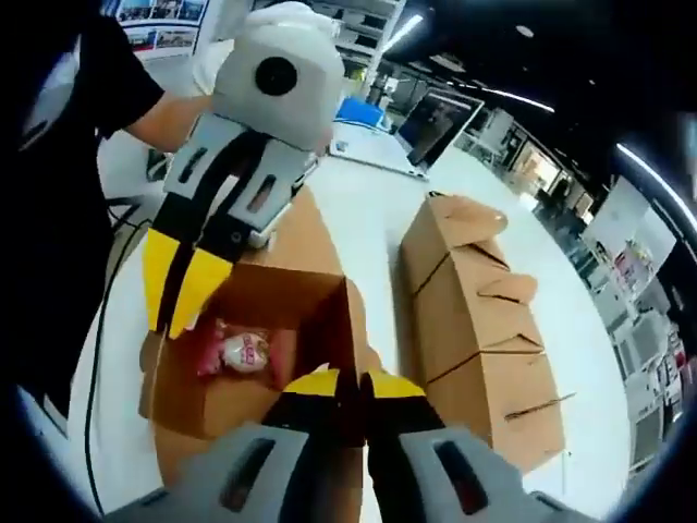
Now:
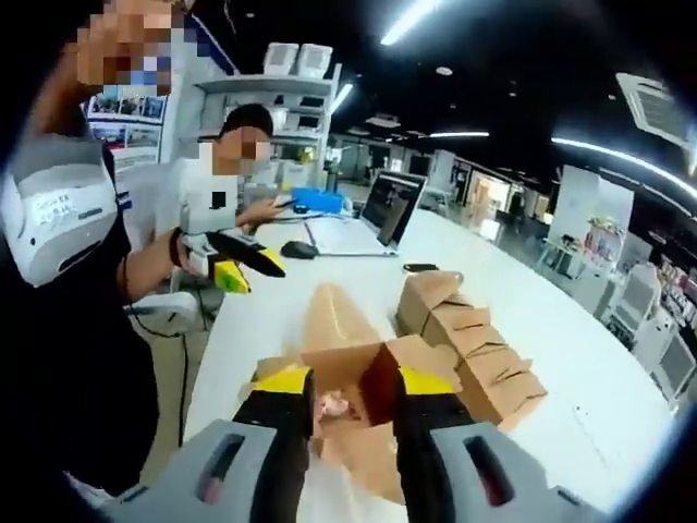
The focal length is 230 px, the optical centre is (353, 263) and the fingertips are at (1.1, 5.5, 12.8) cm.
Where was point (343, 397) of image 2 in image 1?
[261, 349]
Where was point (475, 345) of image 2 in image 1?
[500, 333]
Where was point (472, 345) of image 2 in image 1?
[496, 331]
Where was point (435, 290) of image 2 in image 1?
[462, 224]
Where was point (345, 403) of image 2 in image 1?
[261, 360]
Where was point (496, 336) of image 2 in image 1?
[531, 327]
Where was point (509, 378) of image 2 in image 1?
[532, 412]
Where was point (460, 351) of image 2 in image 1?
[476, 332]
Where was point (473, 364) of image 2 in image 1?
[488, 365]
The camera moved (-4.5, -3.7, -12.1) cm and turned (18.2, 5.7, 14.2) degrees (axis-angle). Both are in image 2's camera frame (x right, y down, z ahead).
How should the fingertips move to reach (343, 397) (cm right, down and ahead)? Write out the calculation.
Same point in image 1: (261, 349)
Lens distortion: large, but it has little effect on this depth
With the camera's turn undone = (261, 349) rotated by (-18.2, -5.7, -14.2) degrees = (250, 485)
Parallax in x = 250 − 343 = -93 px
Pixels from centre = 250 − 353 = -103 px
Depth = (focal length × move right − pixels from centre × move ahead) / parallax = (230 × (-4.5) − (-103) × (-12.1)) / (-93) = (-1035 − 1246.3) / (-93) = -2281.3 / (-93) = 24.5 cm
Right of the camera ≈ -1.3 cm
Down from the camera ≈ 16.3 cm
From the fingertips = (right, down, depth) − fingertips = (-1.3, 16.3, 24.5) − (1.1, 5.5, 12.8) = (-2.4, 10.8, 11.7) cm
Is that point where the fingertips would close? no
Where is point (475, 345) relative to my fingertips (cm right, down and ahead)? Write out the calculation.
Same point in image 1: (500, 333)
Lens distortion: large, but it has little effect on this depth
With the camera's turn undone = (500, 333) rotated by (-18.2, -5.7, -14.2) degrees = (509, 375)
Parallax in x = 509 − 475 = 34 px
Pixels from centre = 509 − 353 = 156 px
Depth = (focal length × move right − pixels from centre × move ahead) / parallax = (230 × (-4.5) − 156 × (-12.1)) / 34 = (-1035 − (-1887.6)) / 34 = 852.6 / 34 = 25.1 cm
Right of the camera ≈ 15.6 cm
Down from the camera ≈ 10.5 cm
From the fingertips = (right, down, depth) − fingertips = (15.6, 10.5, 25.1) − (1.1, 5.5, 12.8) = (14.5, 5.0, 12.3) cm
Is that point where the fingertips would close? no
